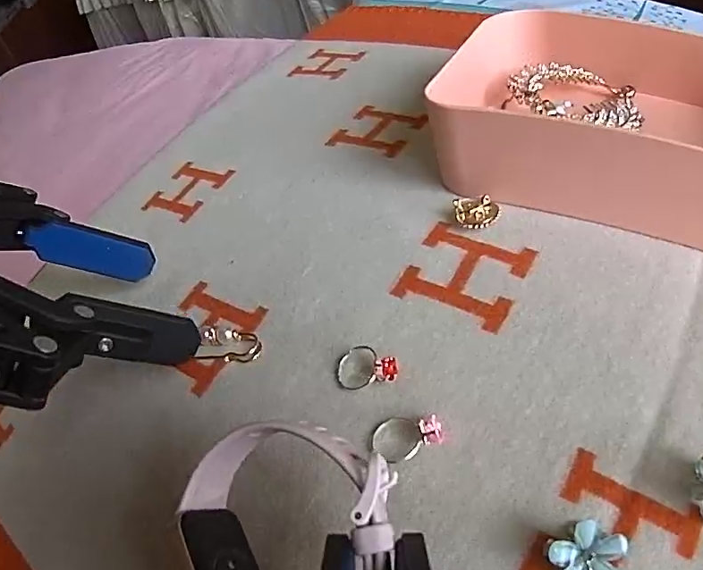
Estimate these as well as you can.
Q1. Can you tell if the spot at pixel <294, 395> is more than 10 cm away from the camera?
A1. Yes

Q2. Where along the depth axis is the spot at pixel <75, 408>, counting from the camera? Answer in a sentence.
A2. It's 21.1 cm away.

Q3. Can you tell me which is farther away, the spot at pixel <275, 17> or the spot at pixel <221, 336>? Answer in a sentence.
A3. The spot at pixel <275, 17> is farther.

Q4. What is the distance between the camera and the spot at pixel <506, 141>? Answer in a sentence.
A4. It's 20.2 cm away.

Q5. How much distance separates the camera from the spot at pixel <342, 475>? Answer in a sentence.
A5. It's about 16.0 cm away.

